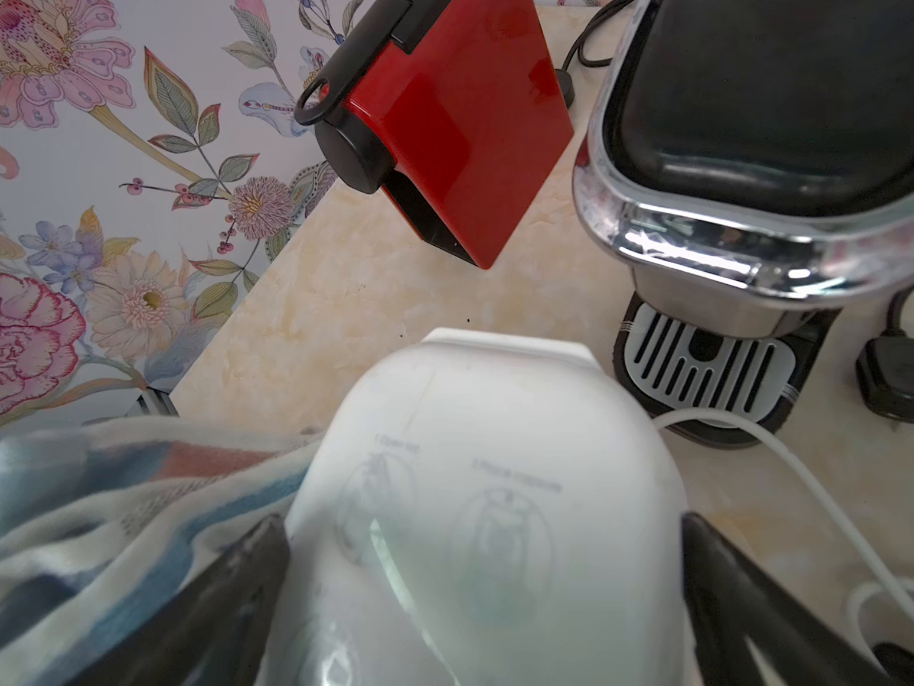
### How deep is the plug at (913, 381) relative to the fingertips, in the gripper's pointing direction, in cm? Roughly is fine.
12 cm

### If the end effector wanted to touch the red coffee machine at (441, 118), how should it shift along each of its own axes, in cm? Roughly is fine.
left: 3 cm / up: 8 cm / forward: 27 cm

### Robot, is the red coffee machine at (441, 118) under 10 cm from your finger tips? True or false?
false

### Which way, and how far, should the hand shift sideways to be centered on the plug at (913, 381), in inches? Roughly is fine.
right: 10 in

